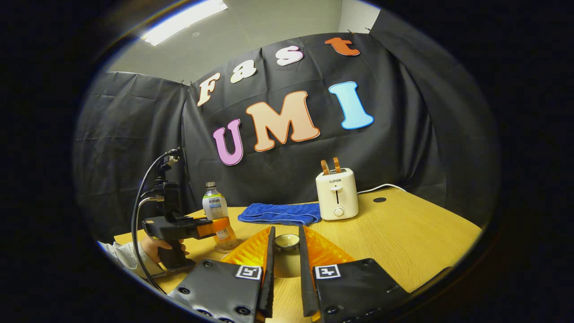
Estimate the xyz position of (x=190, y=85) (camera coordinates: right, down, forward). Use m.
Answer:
(-1.200, -1.102, 1.196)

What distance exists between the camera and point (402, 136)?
1.692 ft

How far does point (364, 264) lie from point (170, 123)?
1553mm

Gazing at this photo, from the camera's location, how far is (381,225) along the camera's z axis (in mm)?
302

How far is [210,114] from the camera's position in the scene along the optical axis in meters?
0.970

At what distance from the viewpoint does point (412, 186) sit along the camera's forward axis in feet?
1.676

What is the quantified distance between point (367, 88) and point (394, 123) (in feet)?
0.906

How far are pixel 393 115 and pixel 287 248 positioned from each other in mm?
740

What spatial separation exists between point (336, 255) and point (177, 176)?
4.082ft

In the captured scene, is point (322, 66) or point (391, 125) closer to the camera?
point (391, 125)

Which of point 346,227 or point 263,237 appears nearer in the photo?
point 263,237

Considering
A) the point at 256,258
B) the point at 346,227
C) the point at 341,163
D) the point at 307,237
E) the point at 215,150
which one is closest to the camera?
the point at 256,258

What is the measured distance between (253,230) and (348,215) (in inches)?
12.57

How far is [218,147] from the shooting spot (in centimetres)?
91.3

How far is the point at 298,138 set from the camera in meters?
0.741

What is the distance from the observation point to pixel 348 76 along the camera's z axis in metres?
0.655

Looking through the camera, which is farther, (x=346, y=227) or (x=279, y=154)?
(x=279, y=154)

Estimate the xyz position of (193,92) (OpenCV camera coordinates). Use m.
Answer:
(-1.026, -0.891, 1.118)

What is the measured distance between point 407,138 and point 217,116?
1.212 m

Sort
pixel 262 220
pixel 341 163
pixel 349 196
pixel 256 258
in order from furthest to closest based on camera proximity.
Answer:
pixel 341 163 > pixel 262 220 > pixel 349 196 > pixel 256 258

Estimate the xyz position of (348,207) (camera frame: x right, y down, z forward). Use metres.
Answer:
(0.180, 0.142, 0.397)

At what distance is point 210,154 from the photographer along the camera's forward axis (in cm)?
92.8

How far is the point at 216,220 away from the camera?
27.5 centimetres
